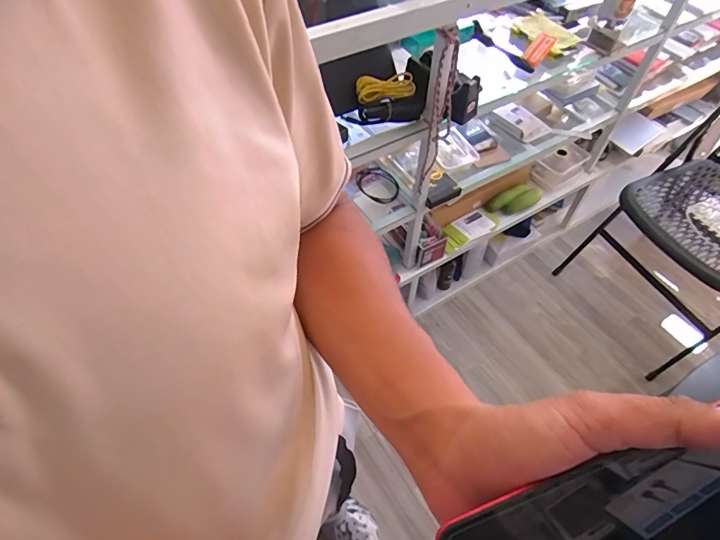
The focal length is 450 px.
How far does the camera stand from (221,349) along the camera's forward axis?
7.04 inches

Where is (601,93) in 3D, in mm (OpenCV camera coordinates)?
(785, -571, 1418)

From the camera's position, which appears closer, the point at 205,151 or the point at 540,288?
the point at 205,151

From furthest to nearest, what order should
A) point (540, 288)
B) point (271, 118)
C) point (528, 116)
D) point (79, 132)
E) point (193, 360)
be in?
point (540, 288) > point (528, 116) > point (271, 118) > point (193, 360) > point (79, 132)

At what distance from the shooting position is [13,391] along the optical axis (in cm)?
13.2

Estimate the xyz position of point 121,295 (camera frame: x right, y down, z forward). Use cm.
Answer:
(-7.7, 0.8, 14.6)

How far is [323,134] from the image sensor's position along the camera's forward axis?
0.304m

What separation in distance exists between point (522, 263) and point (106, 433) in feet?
5.422

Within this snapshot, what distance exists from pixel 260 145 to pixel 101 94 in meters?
0.066

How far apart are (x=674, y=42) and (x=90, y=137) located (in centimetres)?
176.2

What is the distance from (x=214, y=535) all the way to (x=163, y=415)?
0.288ft

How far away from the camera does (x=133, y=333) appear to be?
150 millimetres

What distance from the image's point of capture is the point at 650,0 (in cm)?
113.0

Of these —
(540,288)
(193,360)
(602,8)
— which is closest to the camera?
(193,360)

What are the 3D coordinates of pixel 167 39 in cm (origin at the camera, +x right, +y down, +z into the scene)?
(-6.9, -8.3, 16.1)

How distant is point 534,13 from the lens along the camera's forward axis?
3.538 feet

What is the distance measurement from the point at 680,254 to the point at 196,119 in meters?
1.330

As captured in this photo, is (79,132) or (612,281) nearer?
(79,132)

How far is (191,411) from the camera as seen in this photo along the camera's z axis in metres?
0.174

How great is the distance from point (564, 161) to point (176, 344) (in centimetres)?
157.4

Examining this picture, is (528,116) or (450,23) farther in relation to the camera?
(528,116)

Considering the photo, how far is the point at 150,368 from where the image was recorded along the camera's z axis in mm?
157

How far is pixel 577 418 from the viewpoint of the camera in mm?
188
